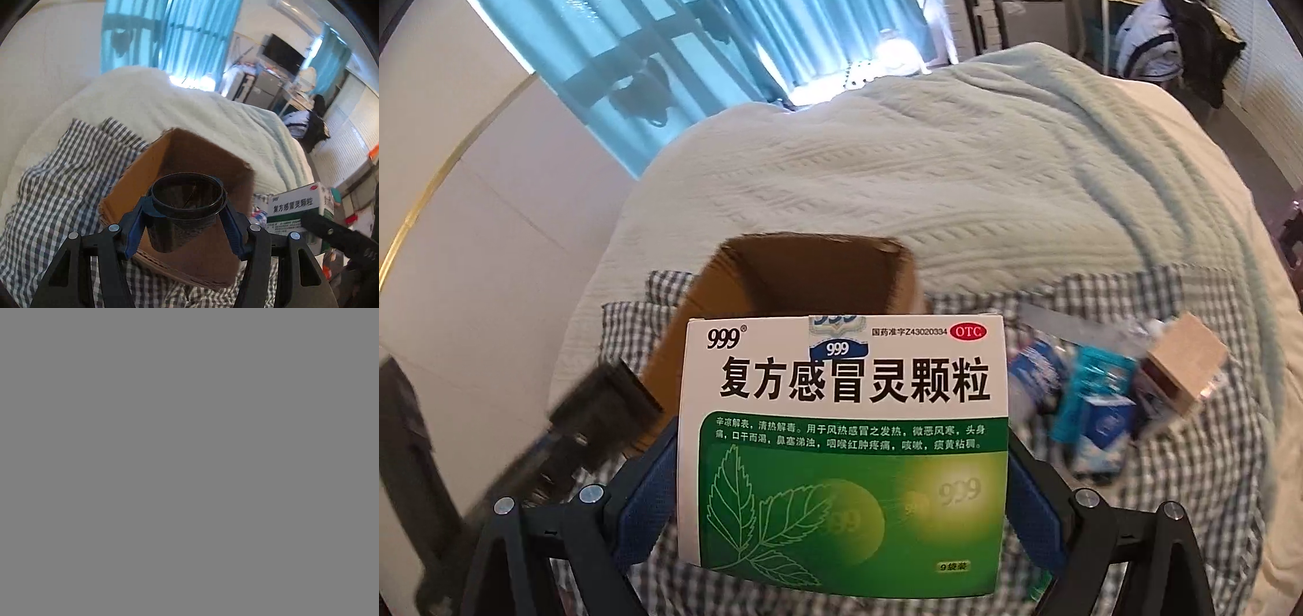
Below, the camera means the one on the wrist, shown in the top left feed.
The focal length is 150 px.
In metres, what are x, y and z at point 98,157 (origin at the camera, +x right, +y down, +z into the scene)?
(-0.240, -0.011, 0.358)

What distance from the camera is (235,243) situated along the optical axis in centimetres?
7.0

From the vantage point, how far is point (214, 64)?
182.8 cm

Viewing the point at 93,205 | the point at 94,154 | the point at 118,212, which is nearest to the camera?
the point at 118,212

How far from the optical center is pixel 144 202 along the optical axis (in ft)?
0.33

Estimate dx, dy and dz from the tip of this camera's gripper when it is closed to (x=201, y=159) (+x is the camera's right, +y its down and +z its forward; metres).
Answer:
(0.043, -0.042, 0.235)

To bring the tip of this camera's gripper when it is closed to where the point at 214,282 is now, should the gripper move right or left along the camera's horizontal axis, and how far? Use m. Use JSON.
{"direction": "right", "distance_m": 0.043}

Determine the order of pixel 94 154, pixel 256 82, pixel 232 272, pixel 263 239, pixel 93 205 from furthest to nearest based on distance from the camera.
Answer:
pixel 256 82
pixel 94 154
pixel 93 205
pixel 232 272
pixel 263 239

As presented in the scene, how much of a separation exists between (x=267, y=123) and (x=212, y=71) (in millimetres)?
1684

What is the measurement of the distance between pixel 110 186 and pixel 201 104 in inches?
20.83

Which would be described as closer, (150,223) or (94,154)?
(150,223)

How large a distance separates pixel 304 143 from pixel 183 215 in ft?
6.80

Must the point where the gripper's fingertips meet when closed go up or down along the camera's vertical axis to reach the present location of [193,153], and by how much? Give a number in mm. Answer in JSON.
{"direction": "up", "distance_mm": 55}

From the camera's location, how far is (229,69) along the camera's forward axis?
1782mm

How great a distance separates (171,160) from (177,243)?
314mm

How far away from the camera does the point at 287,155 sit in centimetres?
59.3

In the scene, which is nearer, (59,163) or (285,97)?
(59,163)

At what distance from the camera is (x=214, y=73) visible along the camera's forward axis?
1917 millimetres

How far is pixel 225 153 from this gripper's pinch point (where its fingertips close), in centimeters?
22.7

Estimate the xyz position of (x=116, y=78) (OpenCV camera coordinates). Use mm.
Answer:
(-315, -387, 540)

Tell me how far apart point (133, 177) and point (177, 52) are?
7.438 ft

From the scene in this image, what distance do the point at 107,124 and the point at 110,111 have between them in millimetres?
101

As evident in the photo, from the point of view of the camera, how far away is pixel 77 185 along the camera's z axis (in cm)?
26.8

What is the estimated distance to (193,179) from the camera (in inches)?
4.91

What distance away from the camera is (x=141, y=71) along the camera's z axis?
0.62 meters

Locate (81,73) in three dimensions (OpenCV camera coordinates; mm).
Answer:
(-488, -417, 465)

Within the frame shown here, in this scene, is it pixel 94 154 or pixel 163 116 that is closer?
pixel 94 154
